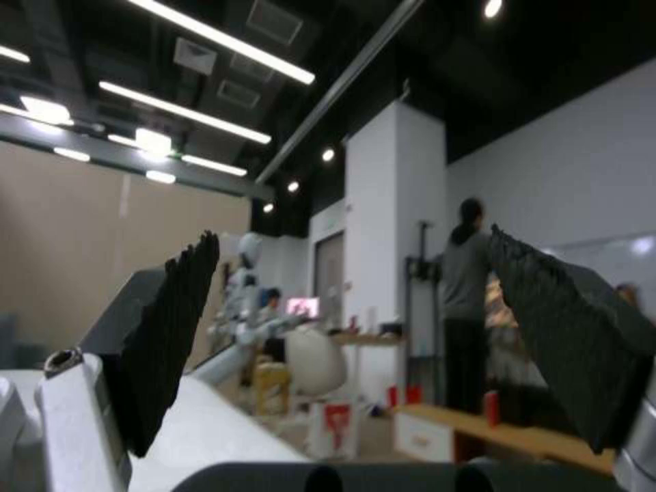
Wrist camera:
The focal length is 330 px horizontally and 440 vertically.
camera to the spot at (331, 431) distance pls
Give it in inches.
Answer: 98.4 in.
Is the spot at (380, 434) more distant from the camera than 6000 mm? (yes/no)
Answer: No.
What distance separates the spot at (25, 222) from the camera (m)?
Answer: 3.014 m.
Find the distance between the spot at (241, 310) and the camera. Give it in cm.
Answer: 228.2 cm.
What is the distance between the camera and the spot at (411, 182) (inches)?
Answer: 177.6 in.
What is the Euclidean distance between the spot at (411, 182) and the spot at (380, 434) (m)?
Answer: 2.477 m.
